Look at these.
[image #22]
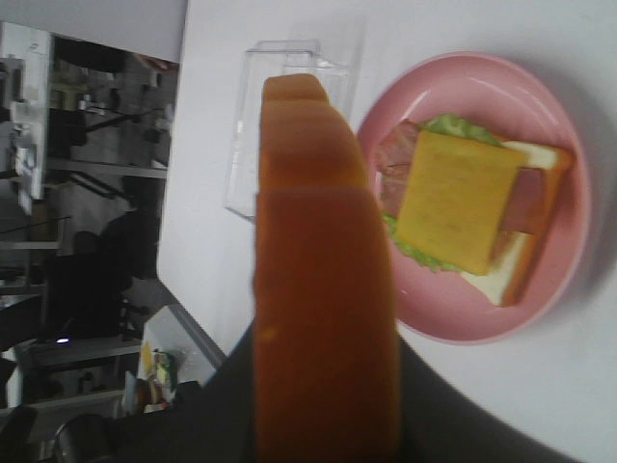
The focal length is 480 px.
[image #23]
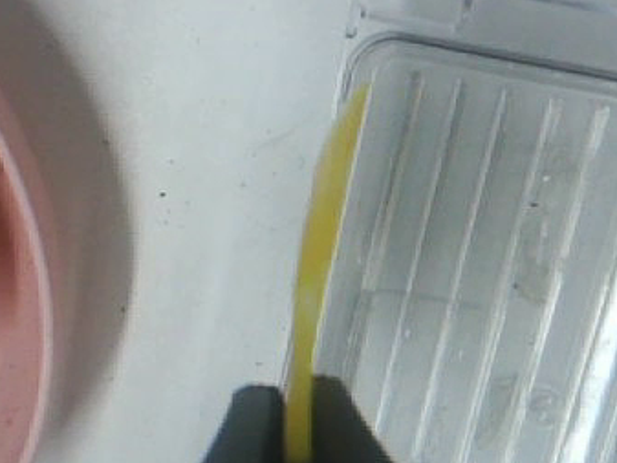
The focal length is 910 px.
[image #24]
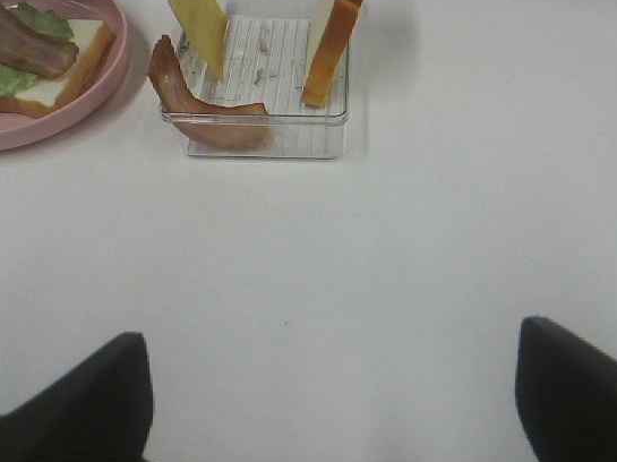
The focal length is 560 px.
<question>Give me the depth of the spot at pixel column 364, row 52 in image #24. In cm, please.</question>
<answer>49.5</answer>
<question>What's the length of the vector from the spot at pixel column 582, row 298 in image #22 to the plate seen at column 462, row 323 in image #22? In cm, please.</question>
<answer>8.1</answer>
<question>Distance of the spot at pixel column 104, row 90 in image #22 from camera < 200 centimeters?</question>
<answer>no</answer>
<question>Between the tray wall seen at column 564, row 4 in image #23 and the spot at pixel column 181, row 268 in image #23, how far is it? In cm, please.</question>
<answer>11.4</answer>
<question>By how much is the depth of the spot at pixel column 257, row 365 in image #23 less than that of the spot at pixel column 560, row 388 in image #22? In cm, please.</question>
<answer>6.8</answer>
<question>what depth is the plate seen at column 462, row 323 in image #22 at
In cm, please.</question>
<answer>35.3</answer>
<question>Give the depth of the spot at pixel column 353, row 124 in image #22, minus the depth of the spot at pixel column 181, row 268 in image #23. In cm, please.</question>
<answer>23.6</answer>
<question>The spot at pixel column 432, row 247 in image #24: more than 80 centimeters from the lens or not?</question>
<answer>no</answer>
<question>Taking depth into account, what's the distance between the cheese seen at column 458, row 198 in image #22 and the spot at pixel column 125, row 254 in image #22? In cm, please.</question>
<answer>230.5</answer>
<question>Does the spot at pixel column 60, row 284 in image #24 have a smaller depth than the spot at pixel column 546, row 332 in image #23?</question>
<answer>no</answer>
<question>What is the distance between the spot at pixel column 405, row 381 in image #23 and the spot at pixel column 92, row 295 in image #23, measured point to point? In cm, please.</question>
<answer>8.6</answer>
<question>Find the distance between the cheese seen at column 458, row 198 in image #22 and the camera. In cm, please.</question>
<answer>33.6</answer>
